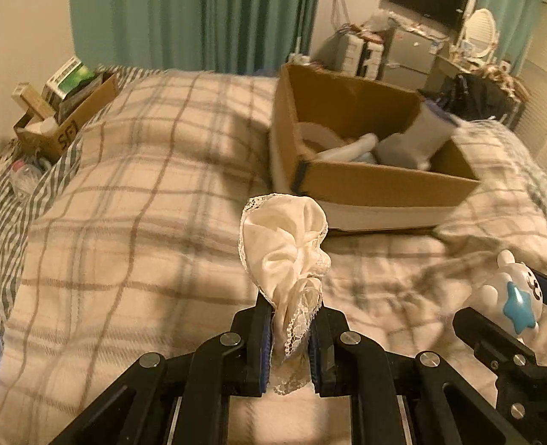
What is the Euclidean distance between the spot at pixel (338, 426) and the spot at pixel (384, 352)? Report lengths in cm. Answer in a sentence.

That's roughly 10.6 cm.

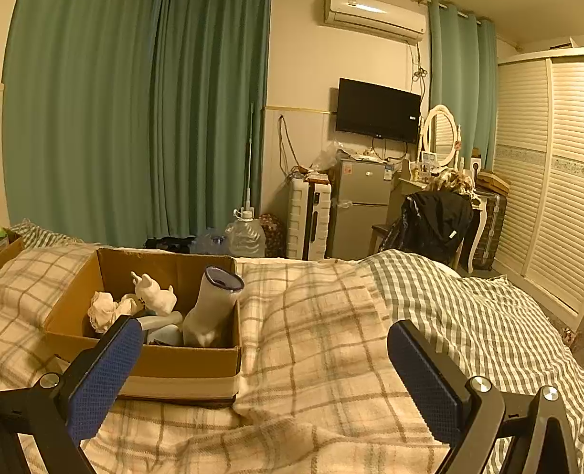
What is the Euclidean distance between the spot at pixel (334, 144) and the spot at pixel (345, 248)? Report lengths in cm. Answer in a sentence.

That's roughly 81.3 cm.

